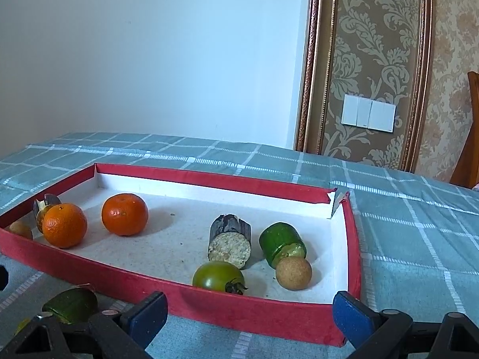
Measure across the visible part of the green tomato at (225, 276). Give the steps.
True size ≈ 3.2 cm
Opposite edges: (195, 272), (244, 280)
Apparent size = sqrt((244 - 195)^2 + (280 - 272)^2) = 50 px
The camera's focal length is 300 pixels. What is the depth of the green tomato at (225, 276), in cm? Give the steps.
Distance from the camera = focal length * true size / apparent size = 300 * 3.2 / 50 = 19.2 cm
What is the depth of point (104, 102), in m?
0.803
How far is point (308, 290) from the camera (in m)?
0.219
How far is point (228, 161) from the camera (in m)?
0.505
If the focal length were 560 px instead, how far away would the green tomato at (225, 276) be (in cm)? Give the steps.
Distance from the camera = focal length * true size / apparent size = 560 * 3.2 / 50 = 35.8 cm
